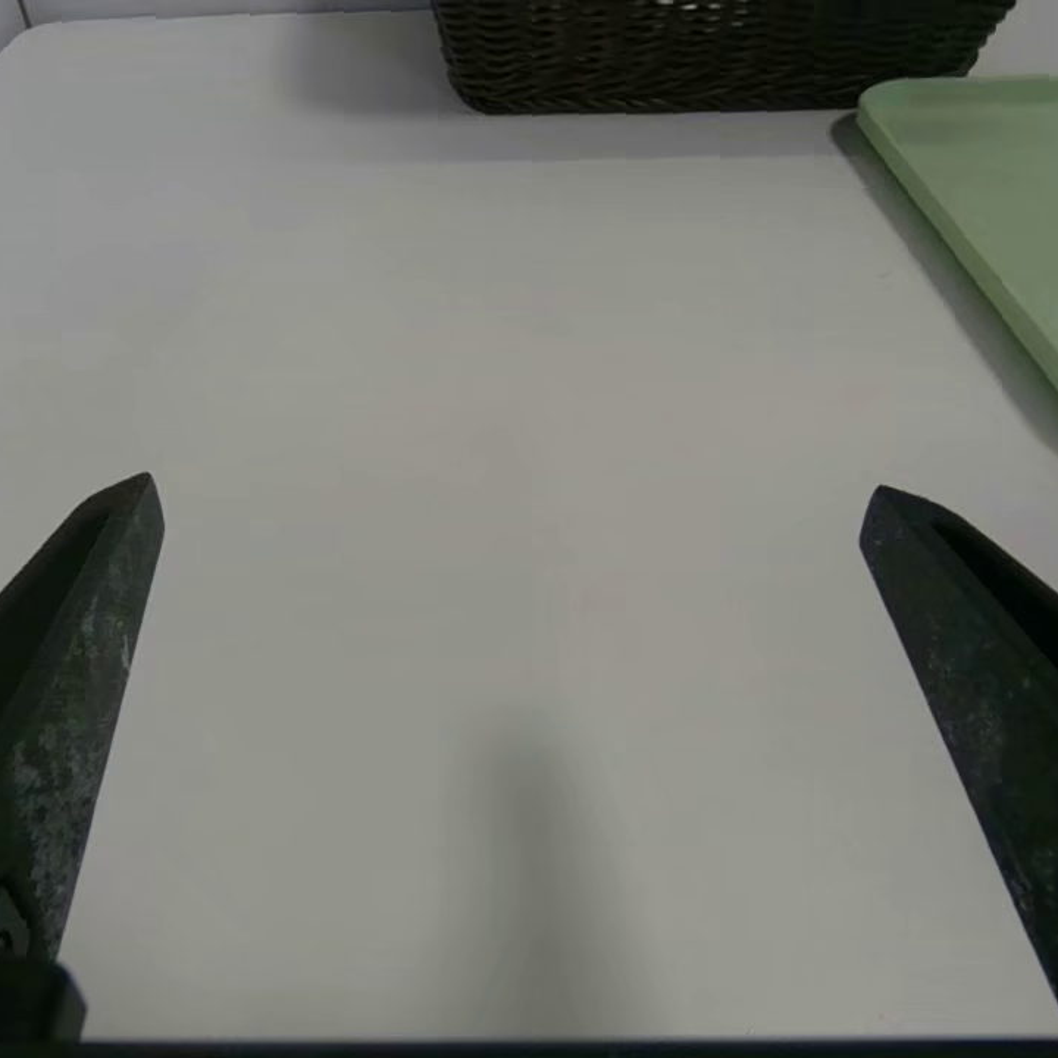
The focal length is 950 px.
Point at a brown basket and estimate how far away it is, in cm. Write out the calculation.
Pixel: (545, 56)
Edge pixels: (445, 56), (976, 56)
Size in the image = 976 − 445 = 531 px
Actual size ≈ 23.3 cm
Distance = focal length × actual size ÷ size in the image = 950 × 23.3 ÷ 531 = 41.7 cm
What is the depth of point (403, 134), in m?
0.425
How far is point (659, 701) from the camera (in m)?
0.205
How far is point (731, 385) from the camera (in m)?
0.286
